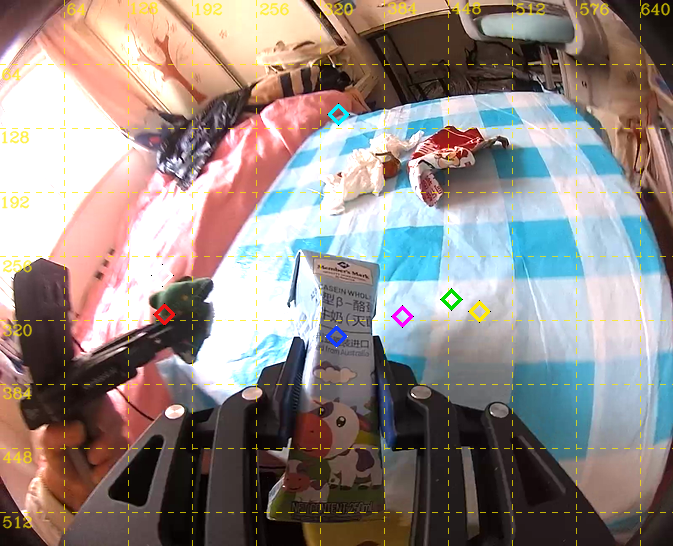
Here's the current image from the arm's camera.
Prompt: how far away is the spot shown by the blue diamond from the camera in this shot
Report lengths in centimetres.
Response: approx. 10.3 centimetres

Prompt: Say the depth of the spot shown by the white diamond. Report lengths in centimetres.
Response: approx. 35.5 centimetres

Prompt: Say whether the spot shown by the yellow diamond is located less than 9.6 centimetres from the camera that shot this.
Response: nope

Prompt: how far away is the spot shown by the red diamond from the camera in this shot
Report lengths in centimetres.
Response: approx. 16.5 centimetres

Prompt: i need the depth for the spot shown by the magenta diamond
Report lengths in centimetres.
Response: approx. 17.3 centimetres

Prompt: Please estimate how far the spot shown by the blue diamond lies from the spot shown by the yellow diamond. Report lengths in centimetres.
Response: approx. 10.0 centimetres

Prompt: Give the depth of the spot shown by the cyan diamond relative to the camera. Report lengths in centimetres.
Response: approx. 54.3 centimetres

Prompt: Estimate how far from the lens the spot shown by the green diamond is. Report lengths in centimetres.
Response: approx. 16.1 centimetres

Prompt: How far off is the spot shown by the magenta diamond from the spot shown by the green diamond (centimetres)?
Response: approx. 3.6 centimetres

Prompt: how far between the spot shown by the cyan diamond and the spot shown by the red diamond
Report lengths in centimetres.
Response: approx. 59.5 centimetres

